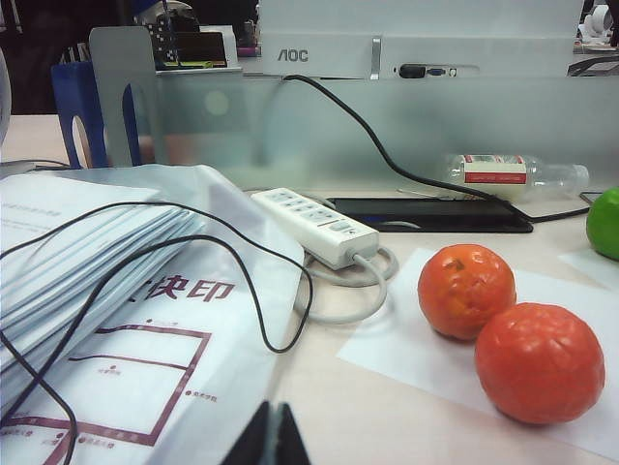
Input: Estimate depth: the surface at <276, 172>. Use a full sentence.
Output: The depth of the surface at <276, 172> is 69.5 cm.
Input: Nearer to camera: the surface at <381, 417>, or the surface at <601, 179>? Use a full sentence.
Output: Out of the surface at <381, 417> and the surface at <601, 179>, closest to the camera is the surface at <381, 417>.
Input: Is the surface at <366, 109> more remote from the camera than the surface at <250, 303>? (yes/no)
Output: yes
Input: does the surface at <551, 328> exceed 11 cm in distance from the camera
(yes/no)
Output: yes
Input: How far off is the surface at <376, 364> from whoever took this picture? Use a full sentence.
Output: The surface at <376, 364> sits 34.5 cm from the camera.
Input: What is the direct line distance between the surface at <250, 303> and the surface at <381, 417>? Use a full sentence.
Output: The actual distance between the surface at <250, 303> and the surface at <381, 417> is close to 14.0 cm.
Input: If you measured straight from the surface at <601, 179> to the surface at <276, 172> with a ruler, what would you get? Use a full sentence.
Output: The distance from the surface at <601, 179> to the surface at <276, 172> is 49.4 cm.
